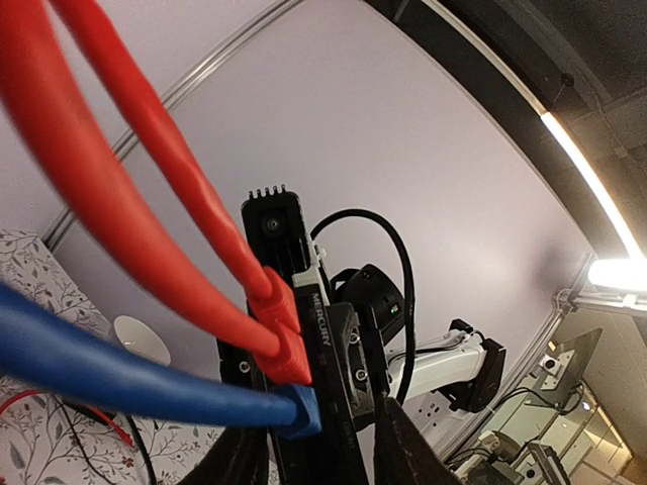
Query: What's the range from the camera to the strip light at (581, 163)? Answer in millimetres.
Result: Maybe 1666 mm.
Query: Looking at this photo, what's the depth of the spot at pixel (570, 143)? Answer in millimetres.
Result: Looks like 1647 mm.
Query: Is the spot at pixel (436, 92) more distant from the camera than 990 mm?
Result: no
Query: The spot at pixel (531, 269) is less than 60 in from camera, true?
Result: yes
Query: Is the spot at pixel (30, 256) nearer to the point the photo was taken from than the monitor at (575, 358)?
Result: yes
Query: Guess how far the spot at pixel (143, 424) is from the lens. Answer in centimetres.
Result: That's 41.3 cm.
